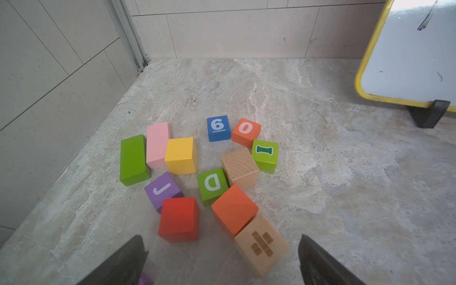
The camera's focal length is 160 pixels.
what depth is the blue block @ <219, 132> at Its depth is about 20.5 cm.
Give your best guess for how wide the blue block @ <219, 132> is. About 2.9 cm across.
